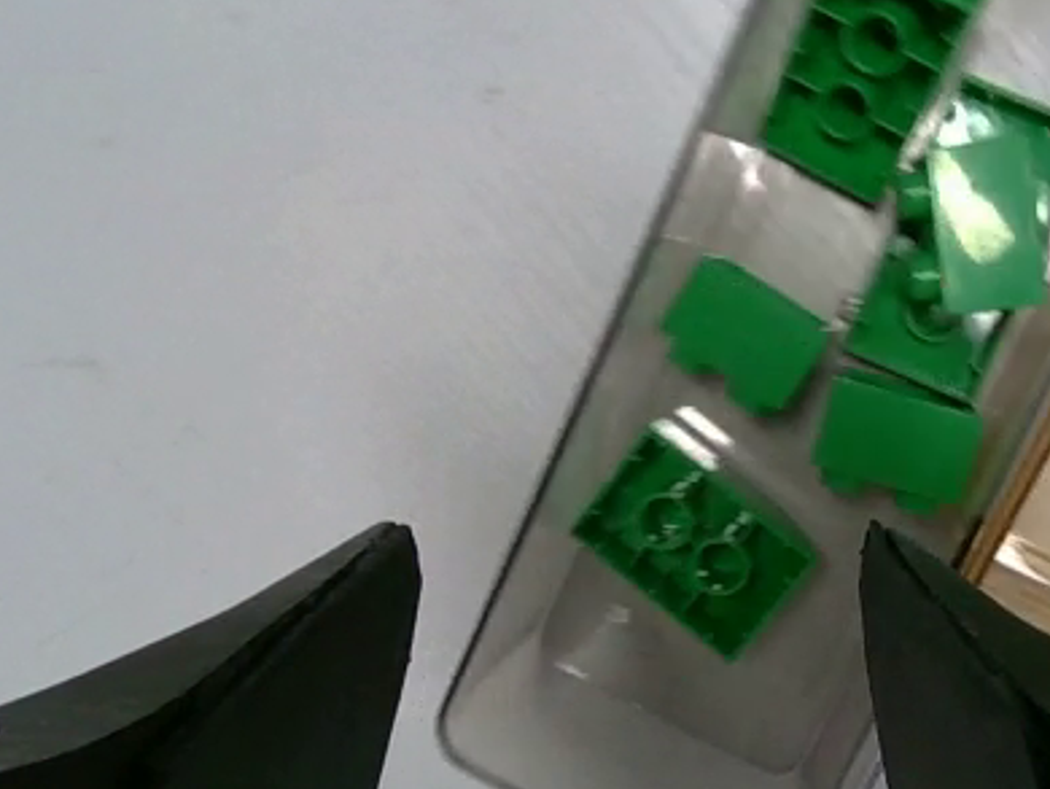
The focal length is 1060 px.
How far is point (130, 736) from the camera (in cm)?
7.5
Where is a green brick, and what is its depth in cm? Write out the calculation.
Pixel: (730, 324)
Endpoints: (676, 296), (806, 377)
Size in the image = sqrt((806 - 676)**2 + (377 - 296)**2) = 153 px
Actual size ~ 3.2 cm
Distance = focal length * actual size / size in the image = 1060 * 3.2 / 153 = 22.2 cm
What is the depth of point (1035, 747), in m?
0.079
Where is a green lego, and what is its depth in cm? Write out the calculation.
Pixel: (892, 6)
Endpoints: (802, 26), (931, 93)
Size in the image = sqrt((931 - 802)**2 + (93 - 26)**2) = 145 px
Actual size ~ 3.1 cm
Distance = focal length * actual size / size in the image = 1060 * 3.1 / 145 = 22.7 cm
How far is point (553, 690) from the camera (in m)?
0.271
